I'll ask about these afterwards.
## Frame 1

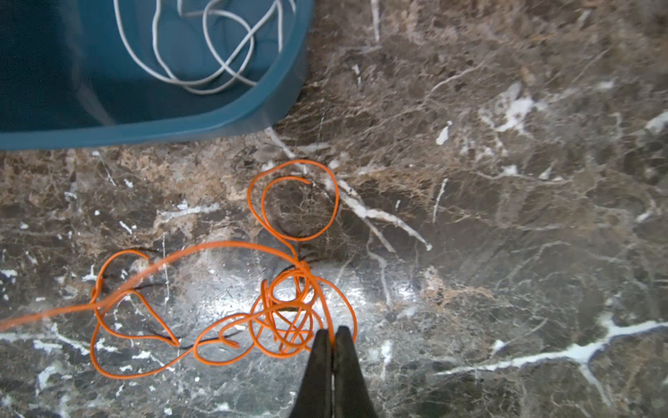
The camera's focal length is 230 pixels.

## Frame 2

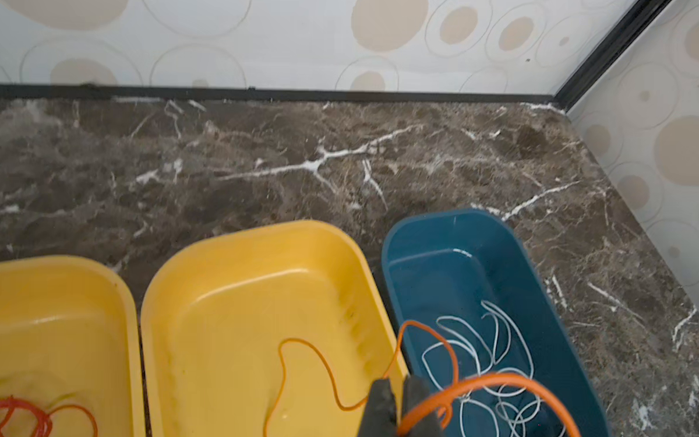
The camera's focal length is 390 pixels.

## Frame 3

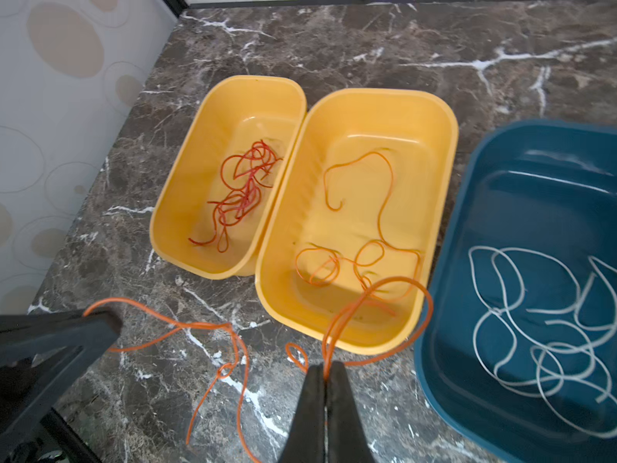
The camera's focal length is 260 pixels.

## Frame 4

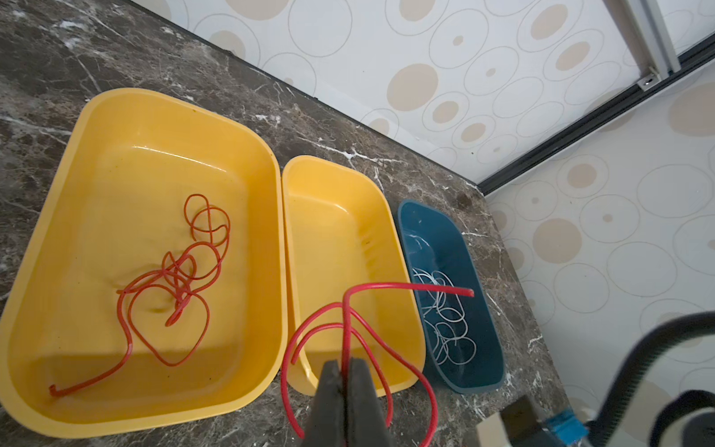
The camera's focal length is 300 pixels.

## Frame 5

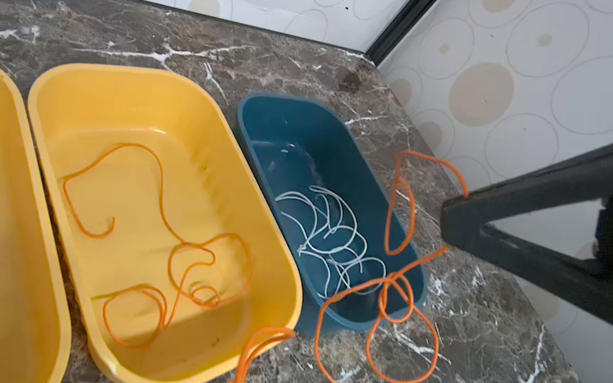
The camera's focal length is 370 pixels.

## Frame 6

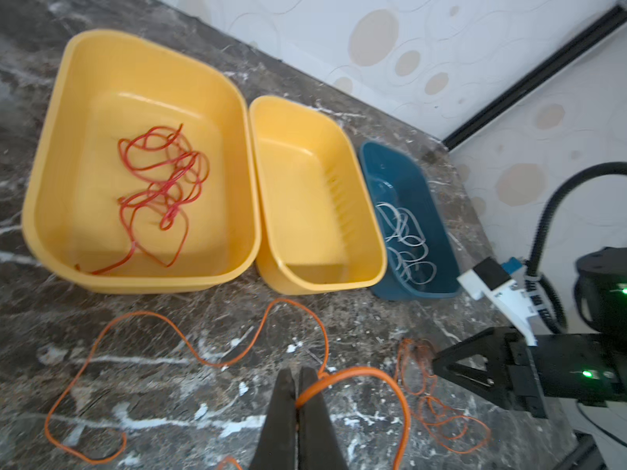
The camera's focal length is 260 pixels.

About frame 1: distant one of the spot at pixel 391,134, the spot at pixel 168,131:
the spot at pixel 391,134
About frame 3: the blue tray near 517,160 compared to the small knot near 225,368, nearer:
the blue tray
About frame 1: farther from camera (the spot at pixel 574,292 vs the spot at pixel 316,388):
the spot at pixel 574,292
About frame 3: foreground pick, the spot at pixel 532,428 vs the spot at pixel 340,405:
the spot at pixel 340,405
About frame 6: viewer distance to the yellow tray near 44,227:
17 centimetres
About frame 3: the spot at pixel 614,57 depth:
25 centimetres
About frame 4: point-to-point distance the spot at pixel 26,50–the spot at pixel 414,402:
54 centimetres
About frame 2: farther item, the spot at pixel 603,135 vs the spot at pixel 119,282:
the spot at pixel 603,135
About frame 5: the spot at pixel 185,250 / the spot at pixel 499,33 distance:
67 centimetres
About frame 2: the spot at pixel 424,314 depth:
40 centimetres
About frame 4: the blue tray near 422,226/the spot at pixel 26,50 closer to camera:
the spot at pixel 26,50
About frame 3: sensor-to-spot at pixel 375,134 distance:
32 centimetres
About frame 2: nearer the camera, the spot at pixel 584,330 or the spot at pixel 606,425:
the spot at pixel 606,425
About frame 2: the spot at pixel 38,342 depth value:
31 centimetres
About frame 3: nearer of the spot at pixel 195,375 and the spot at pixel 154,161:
the spot at pixel 195,375
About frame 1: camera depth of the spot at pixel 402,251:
15 centimetres
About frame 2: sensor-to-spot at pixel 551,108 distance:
65 centimetres
